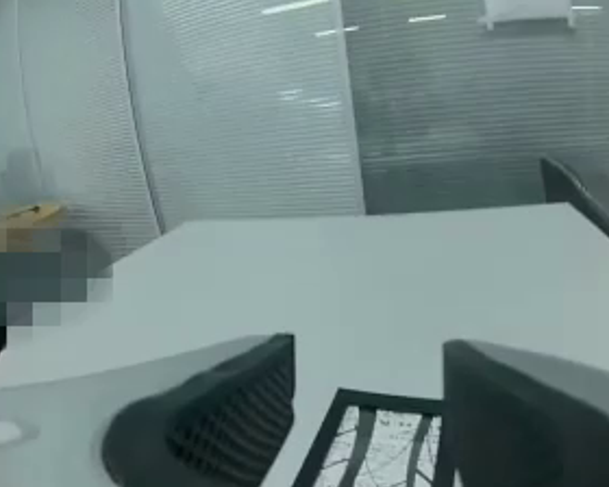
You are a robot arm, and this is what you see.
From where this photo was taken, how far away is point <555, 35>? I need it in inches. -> 32.9
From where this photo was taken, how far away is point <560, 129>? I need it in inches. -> 38.5
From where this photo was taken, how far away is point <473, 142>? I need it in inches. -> 44.1
